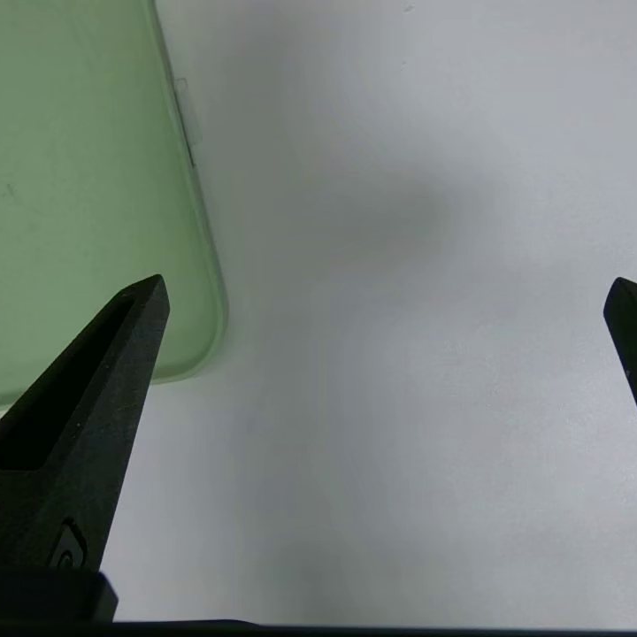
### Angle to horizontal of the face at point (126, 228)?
1°

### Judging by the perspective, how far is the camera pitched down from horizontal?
72°

